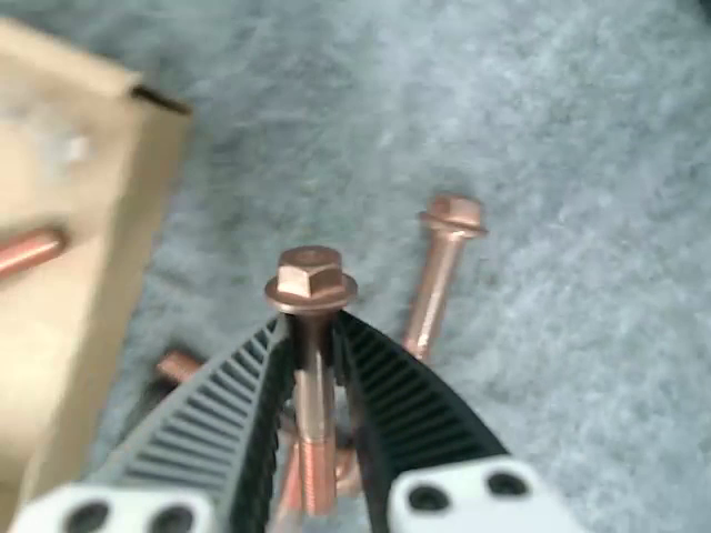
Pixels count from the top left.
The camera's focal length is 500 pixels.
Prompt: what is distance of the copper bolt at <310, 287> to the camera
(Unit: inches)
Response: 4.5 in

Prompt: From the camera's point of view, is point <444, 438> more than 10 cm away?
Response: No

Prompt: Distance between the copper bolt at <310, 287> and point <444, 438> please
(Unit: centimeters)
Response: 4.5 cm

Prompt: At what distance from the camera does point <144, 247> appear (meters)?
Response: 0.147 m

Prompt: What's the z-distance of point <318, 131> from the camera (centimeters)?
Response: 14.7 cm

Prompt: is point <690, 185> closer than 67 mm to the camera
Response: No

